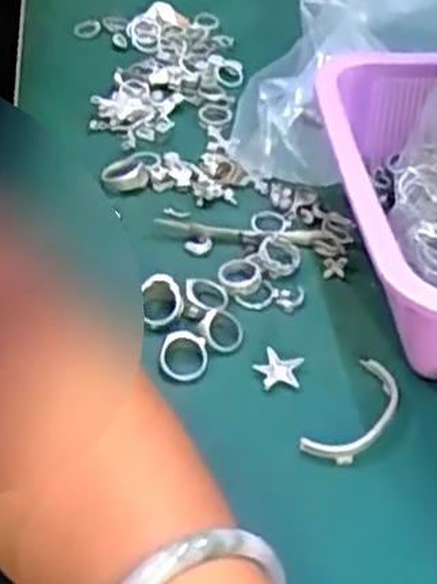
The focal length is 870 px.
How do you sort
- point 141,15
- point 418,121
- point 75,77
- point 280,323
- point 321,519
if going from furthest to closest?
point 141,15, point 75,77, point 418,121, point 280,323, point 321,519

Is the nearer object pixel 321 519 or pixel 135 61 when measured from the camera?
pixel 321 519

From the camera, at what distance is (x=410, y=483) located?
1.290 feet

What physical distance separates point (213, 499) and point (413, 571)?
0.369 feet

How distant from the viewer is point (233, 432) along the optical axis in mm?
403

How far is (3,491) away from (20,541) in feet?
0.060

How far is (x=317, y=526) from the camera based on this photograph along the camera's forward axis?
1.240 ft

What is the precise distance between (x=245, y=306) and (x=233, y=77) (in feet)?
0.744

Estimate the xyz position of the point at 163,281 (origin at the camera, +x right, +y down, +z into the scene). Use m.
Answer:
(-0.028, -0.006, 0.446)

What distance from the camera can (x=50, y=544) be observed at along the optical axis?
12.19 inches

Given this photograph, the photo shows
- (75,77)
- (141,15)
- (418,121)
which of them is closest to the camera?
(418,121)

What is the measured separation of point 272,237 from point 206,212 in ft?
0.147

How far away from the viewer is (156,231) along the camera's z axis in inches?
19.48

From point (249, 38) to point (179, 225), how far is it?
8.71 inches

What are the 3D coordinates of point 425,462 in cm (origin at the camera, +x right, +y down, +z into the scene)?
(9.4, 7.7, 39.9)

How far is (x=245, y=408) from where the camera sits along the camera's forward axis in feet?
1.357

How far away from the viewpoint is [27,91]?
597 mm

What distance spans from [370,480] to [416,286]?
0.300 ft

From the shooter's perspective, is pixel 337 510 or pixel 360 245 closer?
pixel 337 510

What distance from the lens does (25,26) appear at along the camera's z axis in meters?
0.662

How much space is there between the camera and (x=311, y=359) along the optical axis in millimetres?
438

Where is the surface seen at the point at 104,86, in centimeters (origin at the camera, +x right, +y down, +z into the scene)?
(-7.7, -13.9, 58.8)
